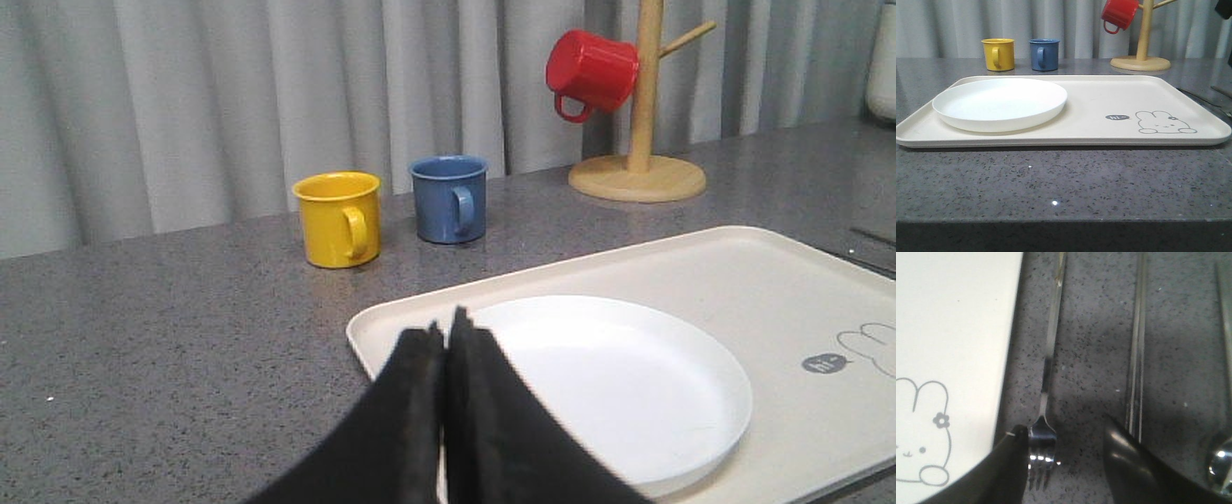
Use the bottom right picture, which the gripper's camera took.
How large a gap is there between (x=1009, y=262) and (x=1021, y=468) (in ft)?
0.538

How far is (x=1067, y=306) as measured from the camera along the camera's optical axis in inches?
8.08

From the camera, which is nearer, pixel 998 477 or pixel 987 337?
pixel 998 477

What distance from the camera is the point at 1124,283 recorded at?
0.210 meters

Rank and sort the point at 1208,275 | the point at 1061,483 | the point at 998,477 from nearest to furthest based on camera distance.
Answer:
the point at 998,477
the point at 1061,483
the point at 1208,275

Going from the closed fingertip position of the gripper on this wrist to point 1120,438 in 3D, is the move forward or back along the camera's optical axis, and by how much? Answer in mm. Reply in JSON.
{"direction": "back", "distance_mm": 21}

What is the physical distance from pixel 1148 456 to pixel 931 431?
0.160m

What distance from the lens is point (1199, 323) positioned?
20.9cm

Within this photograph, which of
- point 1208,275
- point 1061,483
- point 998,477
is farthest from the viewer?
point 1208,275

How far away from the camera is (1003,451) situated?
8.8 centimetres

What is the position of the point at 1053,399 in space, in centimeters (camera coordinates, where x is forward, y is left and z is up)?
(19.6, 0.7, -2.1)

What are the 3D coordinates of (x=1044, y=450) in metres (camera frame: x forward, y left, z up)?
(0.188, 0.013, -0.058)

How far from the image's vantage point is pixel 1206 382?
7.99 inches

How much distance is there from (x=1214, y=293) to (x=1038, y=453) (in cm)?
18.9

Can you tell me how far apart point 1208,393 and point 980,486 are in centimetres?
19.0

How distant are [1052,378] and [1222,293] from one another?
0.506 ft

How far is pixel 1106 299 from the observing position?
0.680 ft

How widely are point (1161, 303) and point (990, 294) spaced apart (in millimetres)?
136

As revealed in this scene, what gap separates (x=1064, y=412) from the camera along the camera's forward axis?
0.641 feet

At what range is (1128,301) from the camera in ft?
0.683

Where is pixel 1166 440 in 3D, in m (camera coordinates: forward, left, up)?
(0.197, -0.079, -0.052)

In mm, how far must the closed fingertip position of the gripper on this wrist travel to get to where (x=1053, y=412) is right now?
79

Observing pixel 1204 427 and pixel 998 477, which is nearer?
pixel 998 477

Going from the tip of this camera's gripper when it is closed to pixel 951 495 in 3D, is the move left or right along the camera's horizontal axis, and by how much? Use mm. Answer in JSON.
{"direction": "left", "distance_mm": 31}

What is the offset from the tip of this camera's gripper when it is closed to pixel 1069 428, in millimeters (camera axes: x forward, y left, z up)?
(78, -3, -10)

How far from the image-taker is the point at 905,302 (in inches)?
7.78
